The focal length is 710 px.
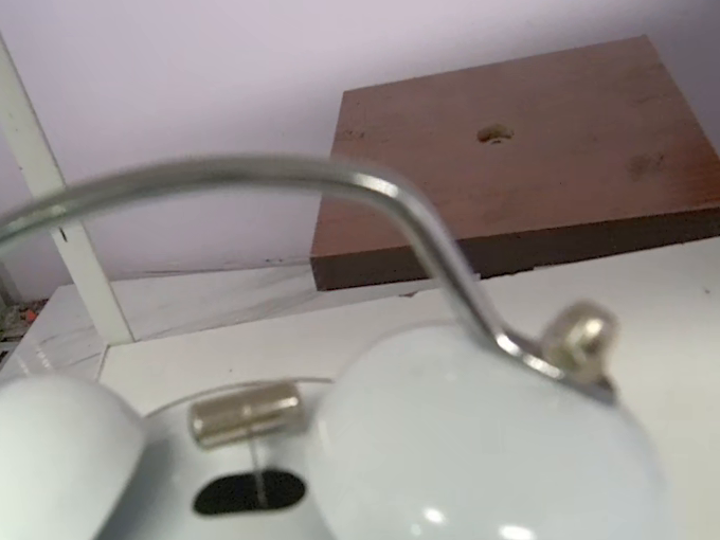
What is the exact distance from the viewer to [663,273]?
23.4cm

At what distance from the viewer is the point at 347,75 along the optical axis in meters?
0.50

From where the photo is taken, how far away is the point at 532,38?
0.47 meters

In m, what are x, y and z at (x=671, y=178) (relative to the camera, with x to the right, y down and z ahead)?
(0.110, -0.028, 0.274)

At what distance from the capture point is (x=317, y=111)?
51.3cm

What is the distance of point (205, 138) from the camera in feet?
1.75

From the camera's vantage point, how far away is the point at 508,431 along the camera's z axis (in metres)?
0.06

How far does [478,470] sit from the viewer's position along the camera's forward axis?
0.194ft

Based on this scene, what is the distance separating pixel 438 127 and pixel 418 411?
29.0 centimetres

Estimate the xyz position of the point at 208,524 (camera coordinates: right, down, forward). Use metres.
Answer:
(-0.015, 0.024, 0.067)

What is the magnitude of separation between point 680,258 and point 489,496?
20.3cm

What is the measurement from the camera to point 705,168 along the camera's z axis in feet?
0.90

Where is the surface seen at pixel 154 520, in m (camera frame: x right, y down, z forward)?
(-0.021, 0.024, 0.069)

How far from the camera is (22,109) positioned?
209 millimetres

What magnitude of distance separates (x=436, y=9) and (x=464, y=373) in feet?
1.43

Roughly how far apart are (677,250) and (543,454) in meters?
0.20
